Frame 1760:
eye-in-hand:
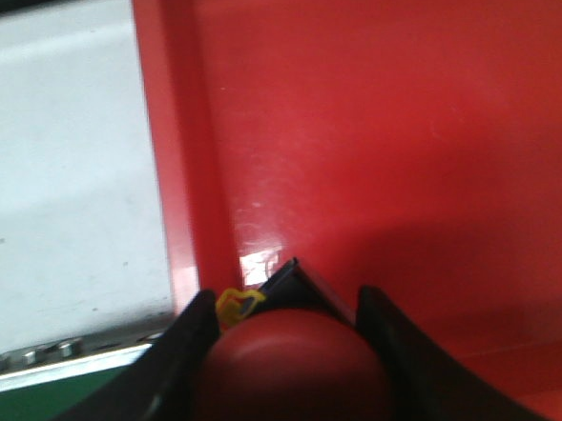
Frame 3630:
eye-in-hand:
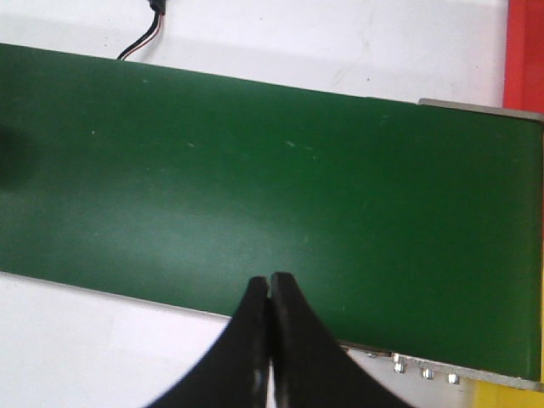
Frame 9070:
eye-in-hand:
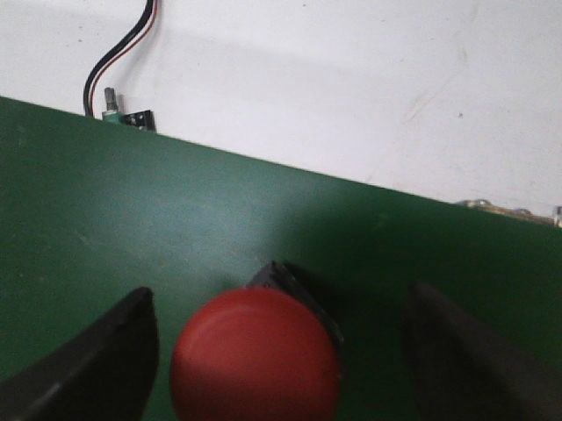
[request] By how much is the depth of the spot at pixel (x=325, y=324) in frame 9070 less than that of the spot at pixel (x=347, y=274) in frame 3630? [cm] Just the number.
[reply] 9.2
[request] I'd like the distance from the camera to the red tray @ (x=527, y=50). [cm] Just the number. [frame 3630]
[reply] 34.9
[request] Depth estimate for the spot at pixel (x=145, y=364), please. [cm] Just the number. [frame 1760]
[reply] 8.1
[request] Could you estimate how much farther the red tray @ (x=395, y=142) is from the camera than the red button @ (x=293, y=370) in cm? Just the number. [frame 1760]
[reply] 14.9
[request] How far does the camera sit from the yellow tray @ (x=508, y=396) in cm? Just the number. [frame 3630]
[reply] 27.3
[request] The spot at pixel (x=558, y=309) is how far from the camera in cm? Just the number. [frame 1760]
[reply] 21.6
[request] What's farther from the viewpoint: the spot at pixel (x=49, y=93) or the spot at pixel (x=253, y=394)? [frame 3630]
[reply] spot at pixel (x=49, y=93)
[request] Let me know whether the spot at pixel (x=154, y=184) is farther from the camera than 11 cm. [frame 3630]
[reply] Yes
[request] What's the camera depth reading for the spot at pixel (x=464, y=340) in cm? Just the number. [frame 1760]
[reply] 21.9
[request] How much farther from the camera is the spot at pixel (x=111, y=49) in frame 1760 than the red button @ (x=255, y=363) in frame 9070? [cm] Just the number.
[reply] 15.6
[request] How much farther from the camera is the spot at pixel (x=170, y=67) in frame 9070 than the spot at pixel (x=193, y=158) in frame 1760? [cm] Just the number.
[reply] 3.9
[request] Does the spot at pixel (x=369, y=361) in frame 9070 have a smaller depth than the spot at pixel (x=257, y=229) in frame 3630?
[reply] Yes
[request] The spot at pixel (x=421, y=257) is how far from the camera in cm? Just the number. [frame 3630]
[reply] 23.6
